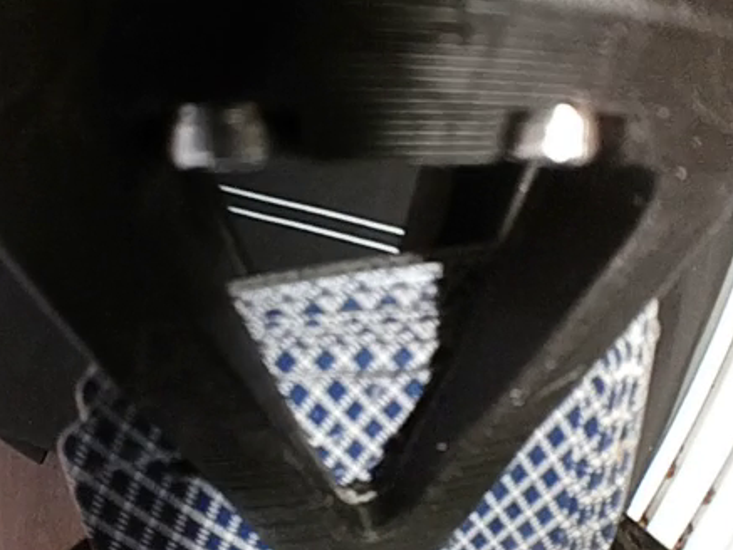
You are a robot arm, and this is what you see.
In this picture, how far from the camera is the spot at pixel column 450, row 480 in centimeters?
6.1 cm
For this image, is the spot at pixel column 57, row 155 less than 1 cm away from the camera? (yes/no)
no
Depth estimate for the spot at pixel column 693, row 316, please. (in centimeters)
20.9 cm
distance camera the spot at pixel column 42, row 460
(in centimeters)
26.3 cm
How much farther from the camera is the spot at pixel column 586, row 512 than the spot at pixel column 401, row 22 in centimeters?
4.3 cm
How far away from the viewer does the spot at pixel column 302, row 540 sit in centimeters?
6.3 cm
